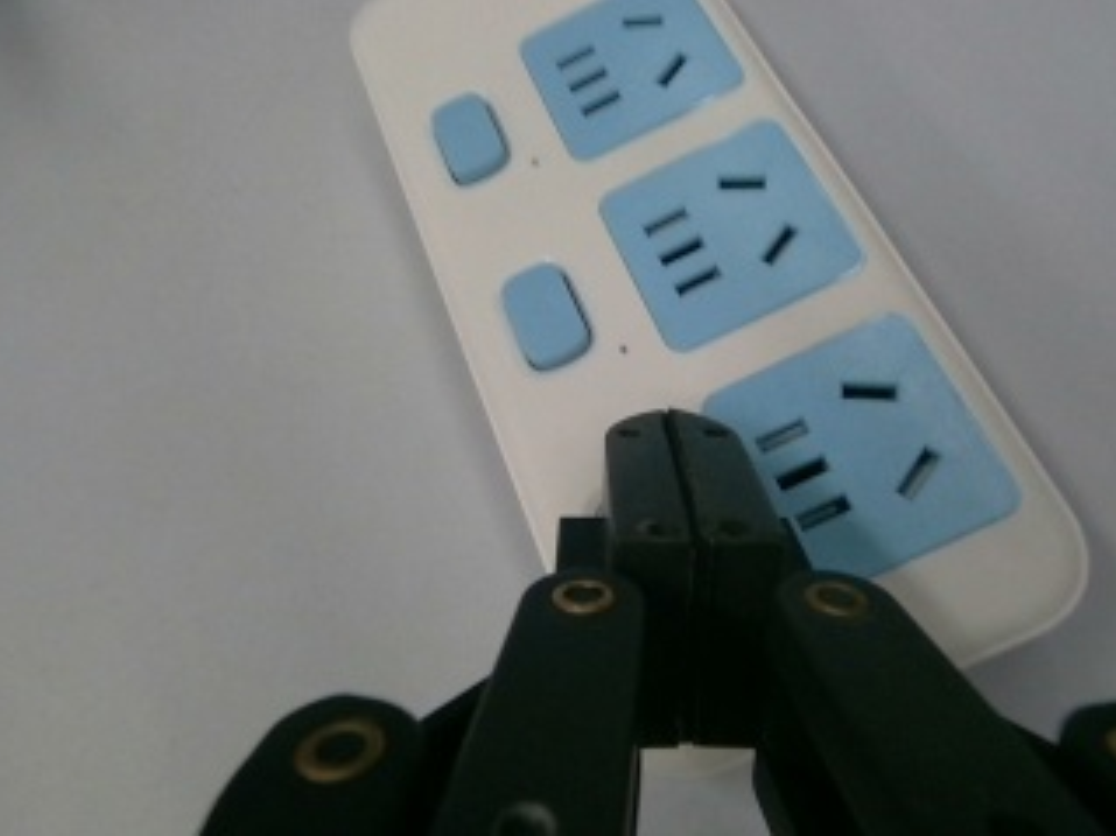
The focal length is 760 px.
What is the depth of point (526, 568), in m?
0.14
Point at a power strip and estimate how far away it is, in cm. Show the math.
Location: (673, 271)
Edge pixels: (505, 450), (866, 209)
Span in the image = √((866 - 505)² + (450 - 209)²) = 434 px
Physical span ≈ 7.0 cm
Distance = focal length × physical span / span in the image = 760 × 7.0 / 434 = 12.3 cm
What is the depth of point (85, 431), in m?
0.18
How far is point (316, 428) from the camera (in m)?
0.17
